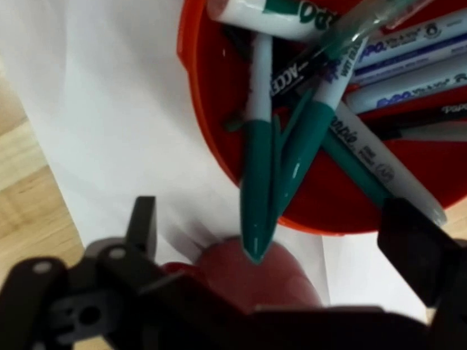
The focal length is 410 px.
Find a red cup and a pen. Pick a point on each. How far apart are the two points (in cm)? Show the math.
Red cup: at (331, 210), depth: about 17.3 cm
Pen: at (256, 230), depth: about 13.8 cm
Offset in the image plane: about 3.7 cm
Depth offset = 17.3 - 13.8 = 3.5 cm
Straight-line distance = sqrt(offset in the image plane^2 + depth offset^2) = sqrt(3.7^2 + 3.5^2) = 5.1 cm
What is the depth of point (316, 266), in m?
0.273
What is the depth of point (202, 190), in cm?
24.8
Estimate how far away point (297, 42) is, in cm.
16.8
